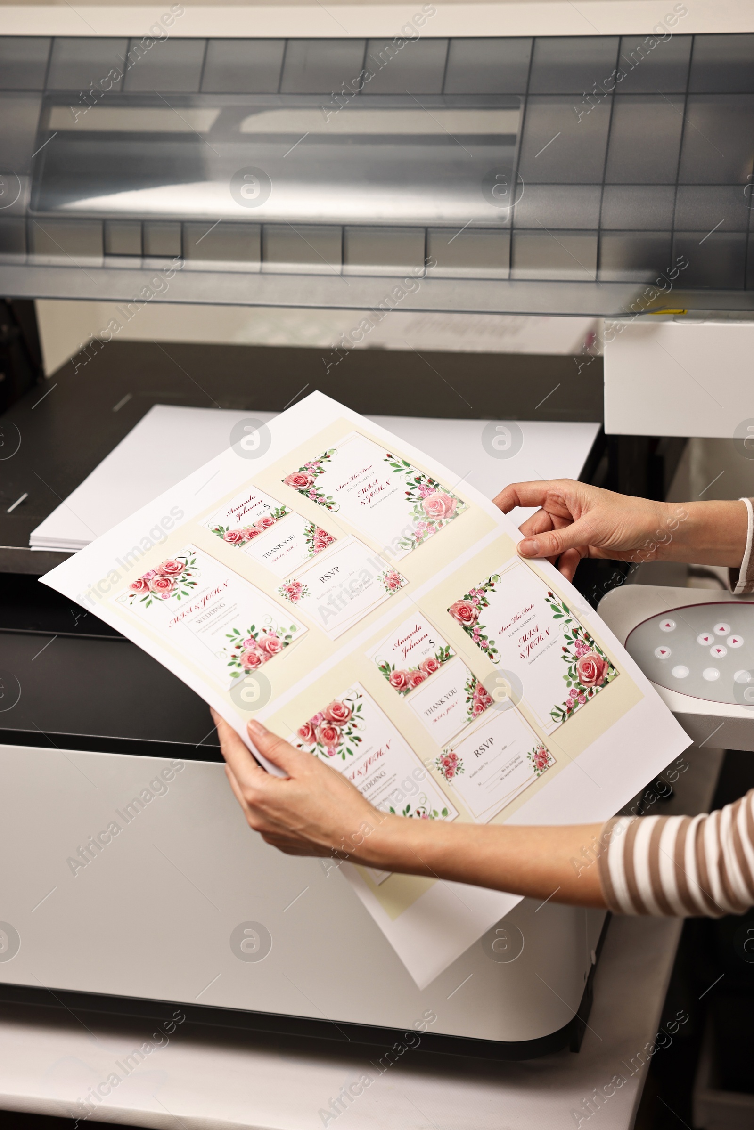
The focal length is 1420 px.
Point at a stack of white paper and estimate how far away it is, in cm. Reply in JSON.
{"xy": [210, 436], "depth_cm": 117.4}
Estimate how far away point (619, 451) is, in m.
1.20
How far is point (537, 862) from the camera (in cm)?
87.2
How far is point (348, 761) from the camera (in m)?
0.92
